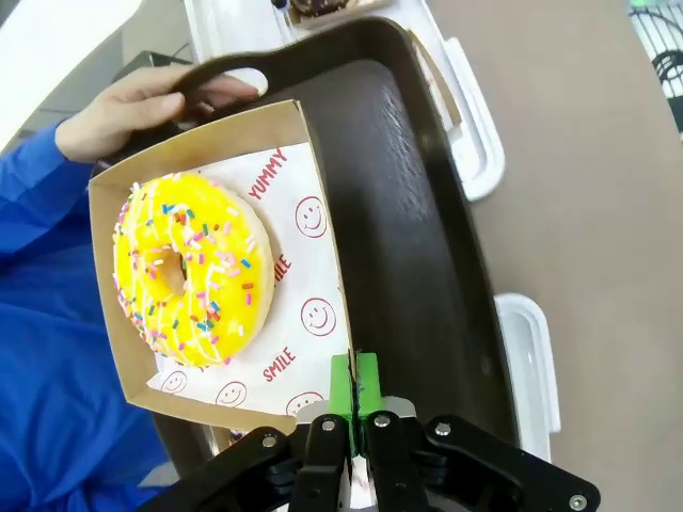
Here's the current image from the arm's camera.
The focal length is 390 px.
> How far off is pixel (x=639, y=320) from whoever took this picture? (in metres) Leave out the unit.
0.360
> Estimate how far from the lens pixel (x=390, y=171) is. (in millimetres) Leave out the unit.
233
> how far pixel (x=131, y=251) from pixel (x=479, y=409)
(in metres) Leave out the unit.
0.220
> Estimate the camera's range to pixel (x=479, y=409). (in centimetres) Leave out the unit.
22.1
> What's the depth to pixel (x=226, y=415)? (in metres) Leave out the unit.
0.189
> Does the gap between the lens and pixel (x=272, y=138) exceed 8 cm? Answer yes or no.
yes
